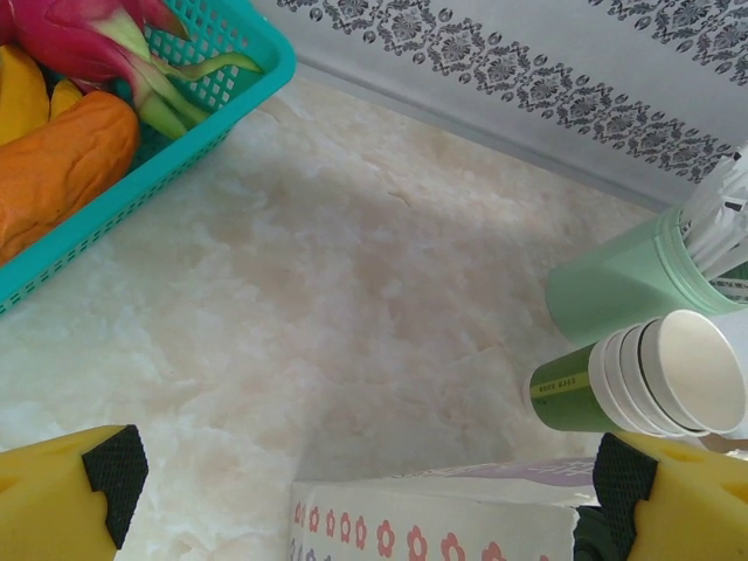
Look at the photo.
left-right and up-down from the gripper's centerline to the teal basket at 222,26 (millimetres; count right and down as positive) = (-117, -97)
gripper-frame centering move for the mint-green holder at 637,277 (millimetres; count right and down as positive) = (245, 105)
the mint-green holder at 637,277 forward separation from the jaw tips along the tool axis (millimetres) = 310
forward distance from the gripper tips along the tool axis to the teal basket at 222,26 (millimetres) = 343
